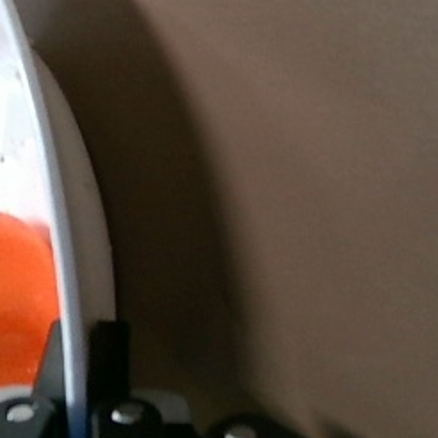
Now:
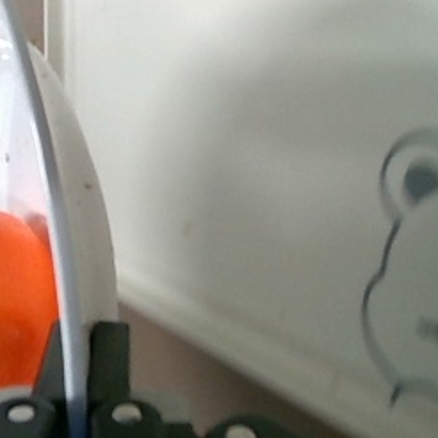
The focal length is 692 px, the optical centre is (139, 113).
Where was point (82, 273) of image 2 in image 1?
moved
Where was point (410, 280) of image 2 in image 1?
out of view
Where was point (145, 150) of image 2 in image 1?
out of view
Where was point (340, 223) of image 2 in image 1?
out of view
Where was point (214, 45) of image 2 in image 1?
out of view
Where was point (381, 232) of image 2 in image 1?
out of view
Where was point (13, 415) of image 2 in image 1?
on the gripper
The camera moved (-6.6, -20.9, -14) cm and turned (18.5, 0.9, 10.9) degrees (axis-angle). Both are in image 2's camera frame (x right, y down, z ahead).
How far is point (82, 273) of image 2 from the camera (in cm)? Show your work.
In image 1: it moved, so can't triangulate
Depth by eye ~ 14.0 cm
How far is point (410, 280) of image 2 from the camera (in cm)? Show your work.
In image 1: out of view, so can't triangulate
Depth by eye ~ 23.6 cm
